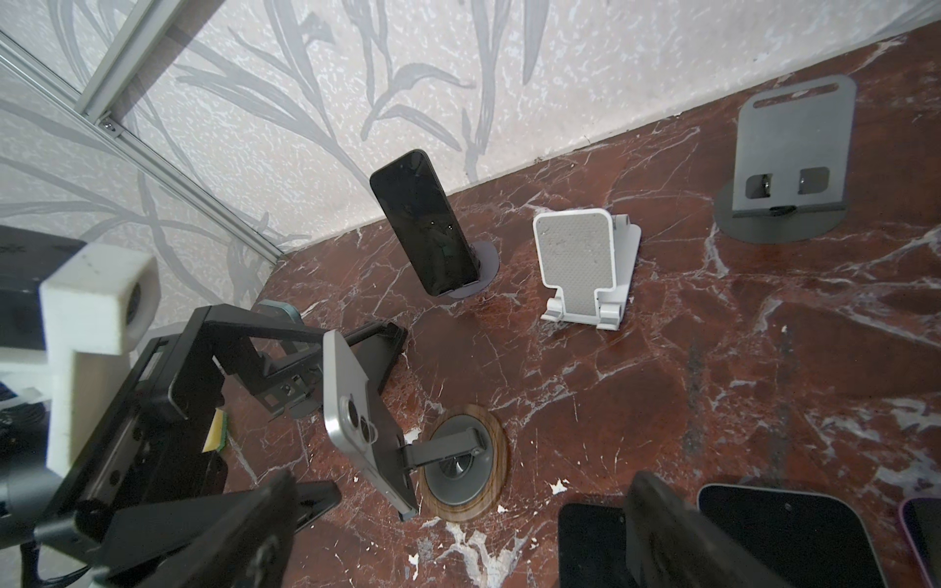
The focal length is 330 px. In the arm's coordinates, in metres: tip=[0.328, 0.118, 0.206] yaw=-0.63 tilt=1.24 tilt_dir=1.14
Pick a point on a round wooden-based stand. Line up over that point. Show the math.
Round wooden-based stand: at (462, 482)
Going straight down, the gripper lands at: (602, 550)
Gap right in the image: about -0.102 m
Gap up in the image: about 0.050 m
Image right, in the arm's axes = (cos(yaw), sin(yaw)) = (cos(-0.63), sin(-0.63)) = (0.808, -0.589)
Image up, in the arm's axes = (-sin(yaw), cos(yaw)) = (0.589, 0.808)
Move = gap right * image right + gap up * image up = -0.102 * (0.808, -0.589) + 0.050 * (0.589, 0.808) = (-0.053, 0.100) m
New position = tip + move = (0.328, 0.118) + (-0.053, 0.100) = (0.275, 0.218) m
Length of the move = sqrt((-0.053)^2 + 0.100^2) = 0.113 m
Lined up to begin with (within 0.02 m)? 0.113 >= 0.02, so no
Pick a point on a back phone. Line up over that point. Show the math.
Back phone: at (407, 186)
Going straight down, the gripper lands at: (602, 550)
Gap right in the image: about -0.085 m
Gap up in the image: about 0.283 m
Image right, in the arm's axes = (cos(yaw), sin(yaw)) = (cos(-0.63), sin(-0.63)) = (0.808, -0.589)
Image up, in the arm's axes = (-sin(yaw), cos(yaw)) = (0.589, 0.808)
Move = gap right * image right + gap up * image up = -0.085 * (0.808, -0.589) + 0.283 * (0.589, 0.808) = (0.098, 0.279) m
New position = tip + move = (0.328, 0.118) + (0.098, 0.279) = (0.426, 0.397) m
Length of the move = sqrt(0.098^2 + 0.279^2) = 0.296 m
Lined up to begin with (within 0.02 m)? 0.296 >= 0.02, so no
